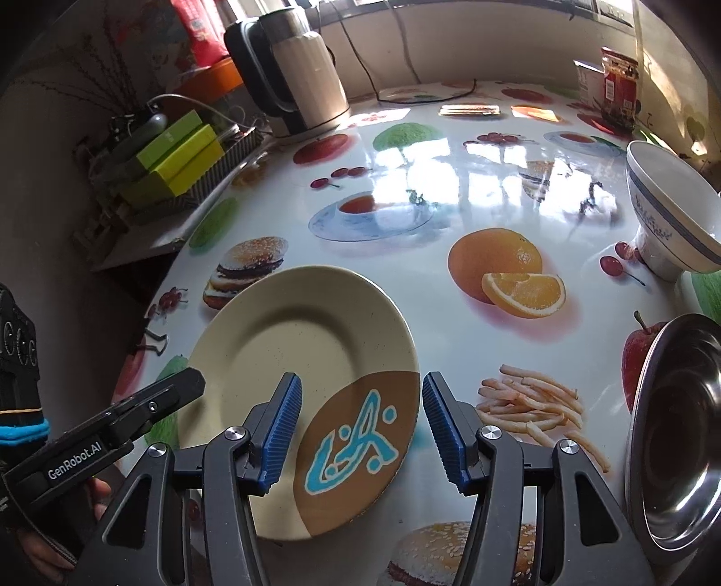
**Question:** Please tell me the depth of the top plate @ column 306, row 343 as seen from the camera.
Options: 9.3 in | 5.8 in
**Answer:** 5.8 in

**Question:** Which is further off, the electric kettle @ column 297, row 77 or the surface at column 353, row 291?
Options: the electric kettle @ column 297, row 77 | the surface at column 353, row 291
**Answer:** the electric kettle @ column 297, row 77

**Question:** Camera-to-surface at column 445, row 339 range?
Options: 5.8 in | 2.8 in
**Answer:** 5.8 in

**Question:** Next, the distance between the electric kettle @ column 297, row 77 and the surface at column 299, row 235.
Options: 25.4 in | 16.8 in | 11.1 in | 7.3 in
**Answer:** 11.1 in

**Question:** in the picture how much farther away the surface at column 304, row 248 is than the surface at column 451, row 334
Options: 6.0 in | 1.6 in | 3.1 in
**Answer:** 3.1 in

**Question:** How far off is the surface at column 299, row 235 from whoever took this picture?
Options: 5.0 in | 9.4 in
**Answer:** 9.4 in

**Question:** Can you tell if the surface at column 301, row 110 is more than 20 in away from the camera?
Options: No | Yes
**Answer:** No

